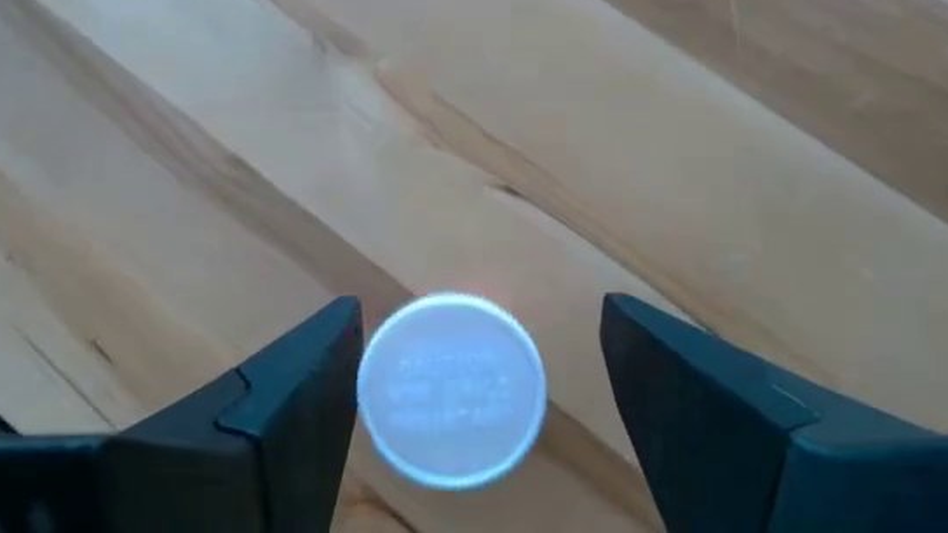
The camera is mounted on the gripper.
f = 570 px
Q: How far from the camera would you say the white cap located at (452, 382) is? Measure in centimetres.
A: 7.9
